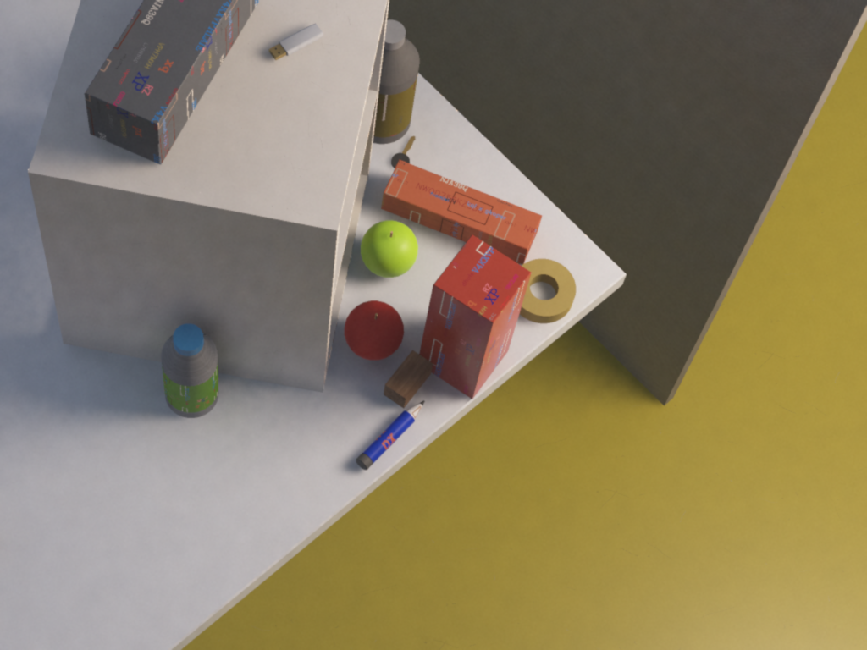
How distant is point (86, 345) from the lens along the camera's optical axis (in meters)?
2.02

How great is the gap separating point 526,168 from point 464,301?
3.077 feet

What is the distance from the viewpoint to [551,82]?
2.57m

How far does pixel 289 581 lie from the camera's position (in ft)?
8.99

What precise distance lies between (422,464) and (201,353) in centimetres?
98.1

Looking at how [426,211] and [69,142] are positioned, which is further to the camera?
[426,211]

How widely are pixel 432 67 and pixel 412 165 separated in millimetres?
733

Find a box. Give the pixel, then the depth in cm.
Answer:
(472, 315), 187.6 cm

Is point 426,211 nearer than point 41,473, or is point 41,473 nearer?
point 41,473

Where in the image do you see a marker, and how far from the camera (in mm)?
(388,437), 1990 mm

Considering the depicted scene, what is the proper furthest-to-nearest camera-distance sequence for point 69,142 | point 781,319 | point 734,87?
point 781,319
point 734,87
point 69,142

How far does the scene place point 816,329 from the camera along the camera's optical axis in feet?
9.82

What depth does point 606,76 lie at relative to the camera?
2447 millimetres

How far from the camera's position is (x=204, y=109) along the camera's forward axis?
5.702 feet

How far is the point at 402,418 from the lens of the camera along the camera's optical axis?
200.0cm

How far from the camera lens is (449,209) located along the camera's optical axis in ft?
6.86

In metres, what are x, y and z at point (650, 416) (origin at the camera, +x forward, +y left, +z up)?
(2.904, -0.333, -0.141)

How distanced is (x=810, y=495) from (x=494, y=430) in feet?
1.61

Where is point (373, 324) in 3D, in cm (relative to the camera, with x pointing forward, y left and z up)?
(199.8, 6.3, 0.0)
